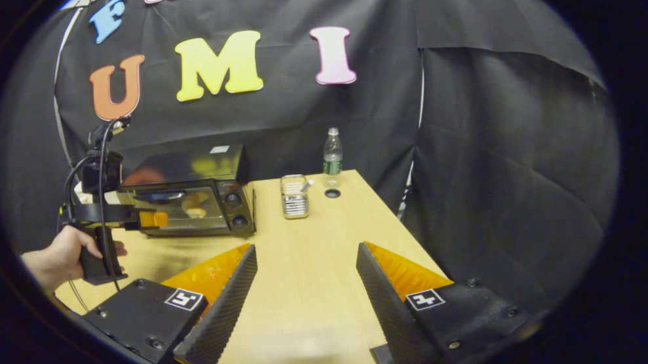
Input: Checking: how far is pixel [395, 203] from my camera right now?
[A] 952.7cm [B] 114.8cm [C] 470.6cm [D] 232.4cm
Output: B
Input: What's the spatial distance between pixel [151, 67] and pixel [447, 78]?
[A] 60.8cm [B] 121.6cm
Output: B
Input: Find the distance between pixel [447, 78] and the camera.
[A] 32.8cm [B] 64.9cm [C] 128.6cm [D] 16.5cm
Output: B
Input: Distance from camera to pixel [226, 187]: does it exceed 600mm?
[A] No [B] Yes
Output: A
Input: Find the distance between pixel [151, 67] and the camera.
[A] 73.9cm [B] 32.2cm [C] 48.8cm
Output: C
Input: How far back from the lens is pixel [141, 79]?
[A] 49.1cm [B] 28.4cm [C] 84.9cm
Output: A
